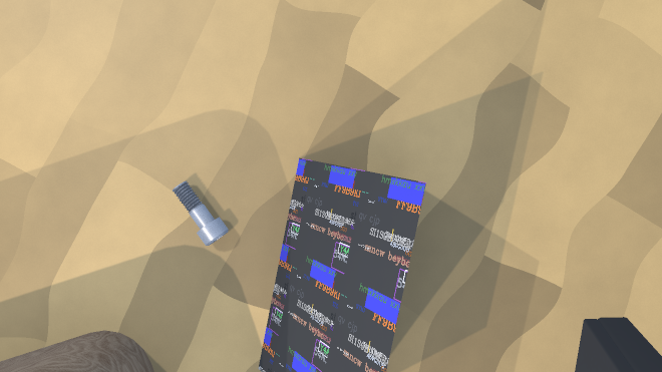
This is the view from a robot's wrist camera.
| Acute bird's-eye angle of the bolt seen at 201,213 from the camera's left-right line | 54 deg |
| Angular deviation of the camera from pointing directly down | 3 deg |
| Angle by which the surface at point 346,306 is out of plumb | 31 deg |
